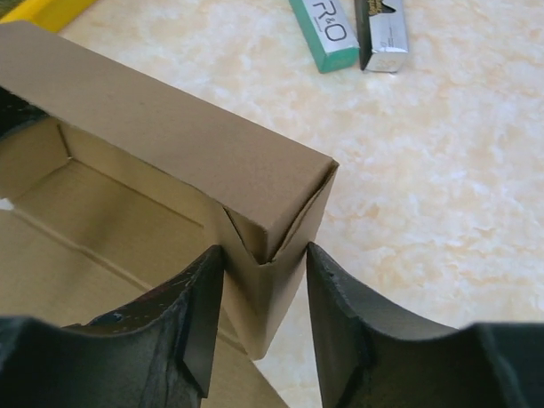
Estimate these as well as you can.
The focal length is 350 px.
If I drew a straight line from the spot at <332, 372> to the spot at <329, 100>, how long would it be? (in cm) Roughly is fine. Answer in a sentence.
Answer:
In the real scene, the spot at <332, 372> and the spot at <329, 100> are separated by 41cm, point to point.
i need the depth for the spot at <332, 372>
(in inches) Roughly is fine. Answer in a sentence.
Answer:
The distance between the lens and the spot at <332, 372> is 3in.
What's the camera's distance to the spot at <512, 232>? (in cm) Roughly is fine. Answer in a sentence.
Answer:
Looking through the camera, the spot at <512, 232> is about 42cm away.
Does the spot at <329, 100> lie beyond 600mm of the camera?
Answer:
no
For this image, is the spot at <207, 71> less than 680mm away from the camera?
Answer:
yes
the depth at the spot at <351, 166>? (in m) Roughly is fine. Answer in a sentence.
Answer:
The estimated depth of the spot at <351, 166> from the camera is 0.43m.
